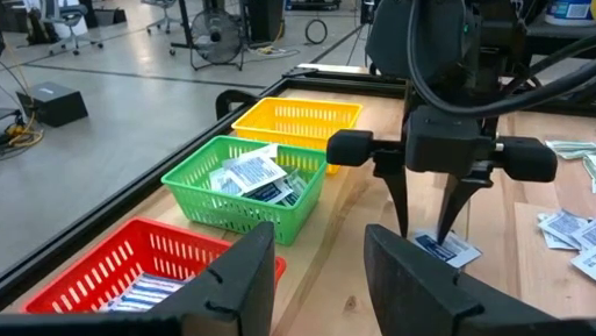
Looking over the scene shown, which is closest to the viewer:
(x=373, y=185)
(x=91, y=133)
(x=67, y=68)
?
(x=373, y=185)

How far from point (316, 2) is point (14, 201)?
432.1cm

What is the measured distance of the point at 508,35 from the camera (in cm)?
58.6

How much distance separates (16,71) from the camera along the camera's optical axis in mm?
3933

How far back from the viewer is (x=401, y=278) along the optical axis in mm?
80

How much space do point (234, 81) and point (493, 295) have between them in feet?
11.723

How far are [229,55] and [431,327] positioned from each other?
4098 mm

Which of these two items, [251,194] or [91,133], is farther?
[91,133]

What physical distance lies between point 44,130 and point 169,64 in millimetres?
1698

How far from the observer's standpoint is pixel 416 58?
0.792 feet

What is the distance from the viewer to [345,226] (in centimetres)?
39.4

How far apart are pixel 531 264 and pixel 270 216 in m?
0.238

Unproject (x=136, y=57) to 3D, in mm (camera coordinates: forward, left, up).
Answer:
(4485, 1950, 1330)

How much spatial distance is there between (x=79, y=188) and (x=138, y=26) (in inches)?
157.97

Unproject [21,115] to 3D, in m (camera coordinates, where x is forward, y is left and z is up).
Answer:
(2.824, 2.135, 0.403)

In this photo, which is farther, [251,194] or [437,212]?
[437,212]

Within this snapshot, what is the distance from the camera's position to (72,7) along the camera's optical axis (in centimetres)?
457.9

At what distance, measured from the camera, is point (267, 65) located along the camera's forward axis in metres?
3.893

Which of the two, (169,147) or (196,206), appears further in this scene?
(169,147)

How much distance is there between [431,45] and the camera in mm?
239

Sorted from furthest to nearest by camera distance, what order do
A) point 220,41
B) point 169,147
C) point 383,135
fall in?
point 220,41 > point 169,147 > point 383,135

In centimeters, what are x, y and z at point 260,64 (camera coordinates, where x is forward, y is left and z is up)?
(394.8, 39.3, 108.2)

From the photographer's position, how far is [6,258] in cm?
158.1
